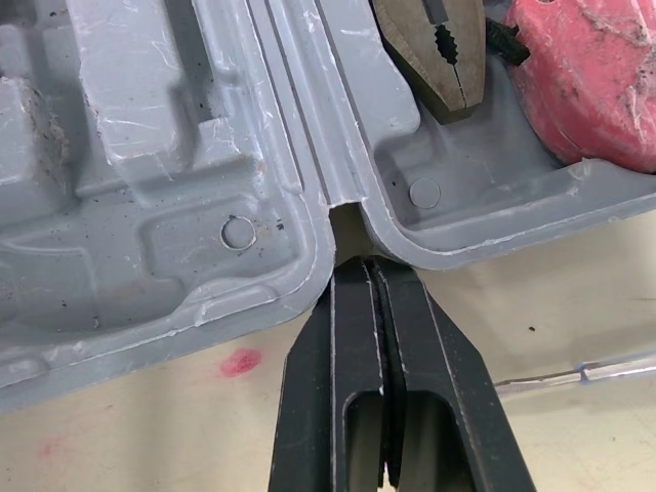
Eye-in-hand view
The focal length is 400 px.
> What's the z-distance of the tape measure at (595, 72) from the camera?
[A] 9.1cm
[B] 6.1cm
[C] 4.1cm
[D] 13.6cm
A
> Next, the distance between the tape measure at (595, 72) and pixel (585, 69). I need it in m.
0.002m
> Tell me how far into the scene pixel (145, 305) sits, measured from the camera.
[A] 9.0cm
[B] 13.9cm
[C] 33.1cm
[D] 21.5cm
A
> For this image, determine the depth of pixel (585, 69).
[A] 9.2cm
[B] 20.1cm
A
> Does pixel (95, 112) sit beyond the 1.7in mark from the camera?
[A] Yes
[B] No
A
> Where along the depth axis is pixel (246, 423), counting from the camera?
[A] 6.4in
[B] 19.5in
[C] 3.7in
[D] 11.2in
C
